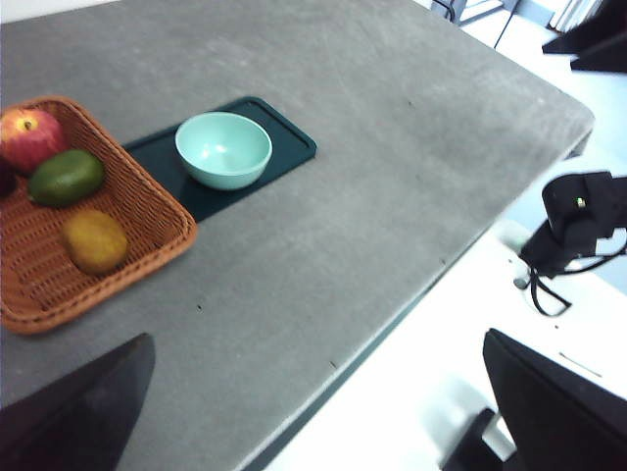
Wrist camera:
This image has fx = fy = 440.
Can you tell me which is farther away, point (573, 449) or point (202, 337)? point (202, 337)
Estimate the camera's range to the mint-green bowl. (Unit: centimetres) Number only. 62.6
